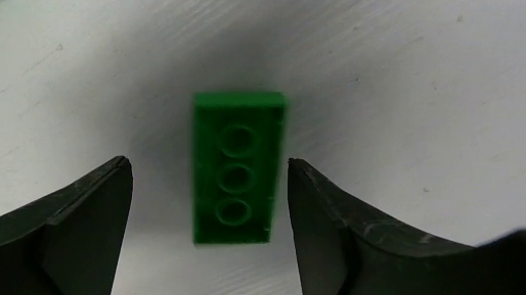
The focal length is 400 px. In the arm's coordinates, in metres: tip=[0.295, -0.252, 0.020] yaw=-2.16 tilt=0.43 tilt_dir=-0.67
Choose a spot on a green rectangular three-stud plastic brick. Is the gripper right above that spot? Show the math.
Green rectangular three-stud plastic brick: pixel (239, 167)
Where the gripper would land: (208, 167)
Gap right in the picture ≈ 0.012 m
Gap up in the picture ≈ 0.004 m
Picture right, in the arm's axes = (cos(yaw), sin(yaw)) = (cos(-2.16), sin(-2.16)) = (-0.556, -0.831)
Picture up, in the arm's axes = (-sin(yaw), cos(yaw)) = (0.831, -0.556)
Move = gap right * picture right + gap up * picture up = 0.012 * (-0.556, -0.831) + 0.004 * (0.831, -0.556) = (-0.003, -0.012) m
Goal = tip + move = (0.295, -0.252) + (-0.003, -0.012) = (0.292, -0.264) m
Length of the move = sqrt((-0.003)^2 + (-0.012)^2) = 0.012 m
Lined up (within 0.02 m)? 0.012 < 0.02, so yes
